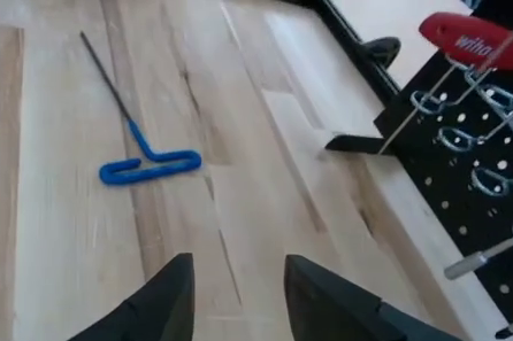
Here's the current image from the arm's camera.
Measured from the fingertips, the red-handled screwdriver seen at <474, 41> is 258 millimetres away.
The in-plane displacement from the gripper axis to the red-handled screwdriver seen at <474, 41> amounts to 171 millimetres to the right and 74 millimetres up.
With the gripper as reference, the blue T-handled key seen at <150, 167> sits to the left.
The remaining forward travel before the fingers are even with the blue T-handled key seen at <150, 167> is 169 millimetres.
